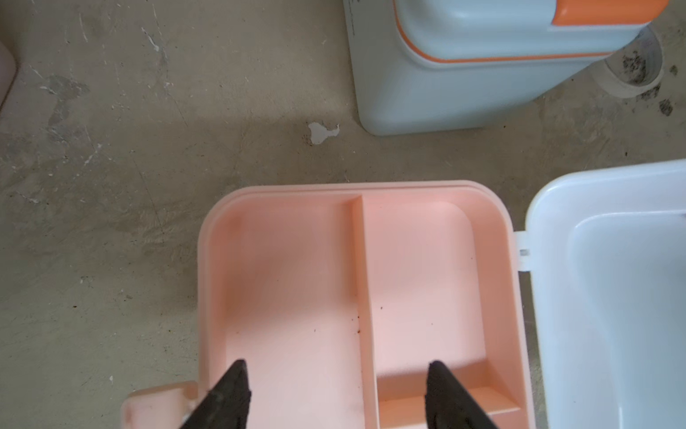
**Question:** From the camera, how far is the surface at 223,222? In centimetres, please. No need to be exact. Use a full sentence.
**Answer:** The range from the camera to the surface at 223,222 is 14cm.

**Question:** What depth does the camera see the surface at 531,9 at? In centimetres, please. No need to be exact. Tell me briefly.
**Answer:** From the lens, the surface at 531,9 is about 15cm away.

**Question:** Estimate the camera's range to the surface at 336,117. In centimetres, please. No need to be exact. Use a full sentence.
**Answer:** Looking through the camera, the surface at 336,117 is about 29cm away.

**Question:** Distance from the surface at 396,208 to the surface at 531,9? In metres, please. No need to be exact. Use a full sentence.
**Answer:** In the real scene, the surface at 531,9 and the surface at 396,208 are separated by 0.11m, point to point.

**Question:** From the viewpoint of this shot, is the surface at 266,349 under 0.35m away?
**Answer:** Yes.

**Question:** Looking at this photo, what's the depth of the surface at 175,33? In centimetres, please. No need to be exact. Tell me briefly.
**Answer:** Measured from the camera, the surface at 175,33 is 27cm away.

